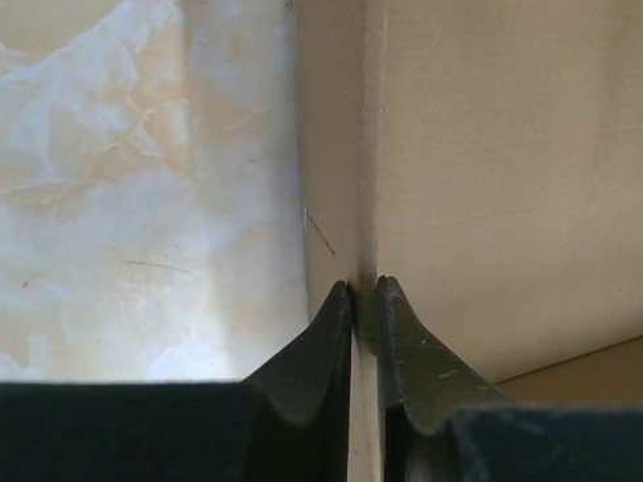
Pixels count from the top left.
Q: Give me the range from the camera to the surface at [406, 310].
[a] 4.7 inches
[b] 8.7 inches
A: a
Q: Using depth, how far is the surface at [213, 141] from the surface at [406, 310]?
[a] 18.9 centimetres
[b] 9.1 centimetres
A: b
